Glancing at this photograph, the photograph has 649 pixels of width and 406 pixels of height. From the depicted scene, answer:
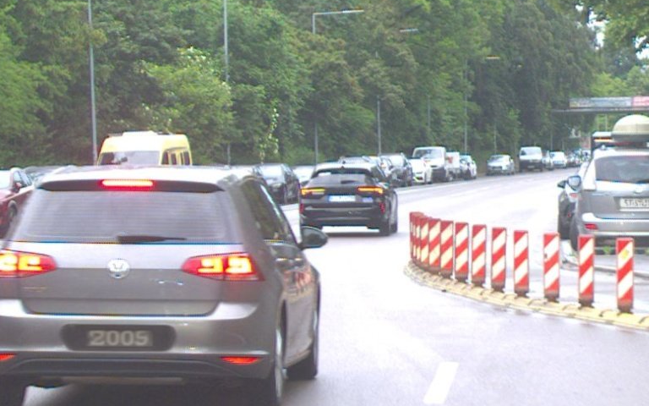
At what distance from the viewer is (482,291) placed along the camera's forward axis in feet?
99.5

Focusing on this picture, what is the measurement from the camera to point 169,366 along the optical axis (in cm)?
1533

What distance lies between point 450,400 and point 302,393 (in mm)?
976

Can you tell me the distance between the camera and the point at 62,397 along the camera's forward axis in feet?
51.0

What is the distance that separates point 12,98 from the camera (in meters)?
73.2

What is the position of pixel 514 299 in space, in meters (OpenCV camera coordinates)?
(1.90, 0.96, 28.87)

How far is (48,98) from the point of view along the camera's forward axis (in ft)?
248

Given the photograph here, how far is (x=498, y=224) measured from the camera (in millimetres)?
29856

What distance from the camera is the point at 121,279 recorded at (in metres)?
15.4

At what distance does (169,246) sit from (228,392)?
84 cm

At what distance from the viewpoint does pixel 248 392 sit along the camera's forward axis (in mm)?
15506

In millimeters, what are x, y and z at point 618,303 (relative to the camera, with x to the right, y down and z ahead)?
(2628, 893, 25862)

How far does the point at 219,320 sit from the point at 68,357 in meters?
0.82

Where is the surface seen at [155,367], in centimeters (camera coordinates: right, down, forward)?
(-89, 86, 1531)

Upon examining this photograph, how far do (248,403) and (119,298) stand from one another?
954mm

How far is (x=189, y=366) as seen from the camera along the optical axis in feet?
50.3
